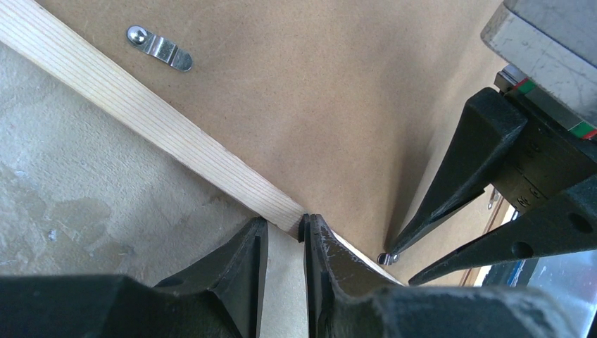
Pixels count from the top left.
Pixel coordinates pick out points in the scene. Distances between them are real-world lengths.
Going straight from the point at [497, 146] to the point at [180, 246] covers 0.14 metres.
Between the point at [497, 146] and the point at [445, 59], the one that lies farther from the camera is the point at [445, 59].
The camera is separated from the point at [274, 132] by 0.14 metres.
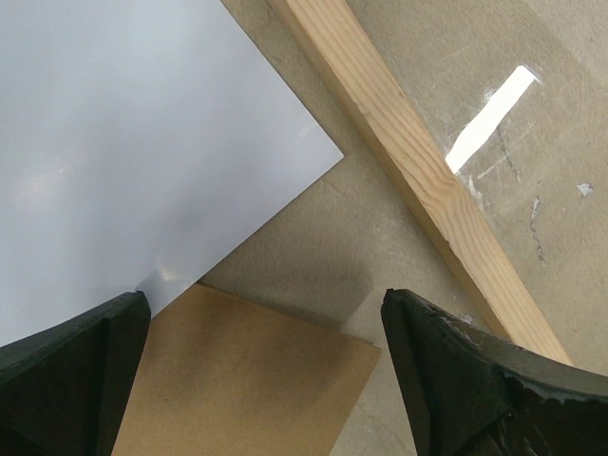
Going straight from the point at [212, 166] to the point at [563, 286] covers 0.16 metres.
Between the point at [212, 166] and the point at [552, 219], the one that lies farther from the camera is the point at [552, 219].
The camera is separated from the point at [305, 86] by 0.15 metres.
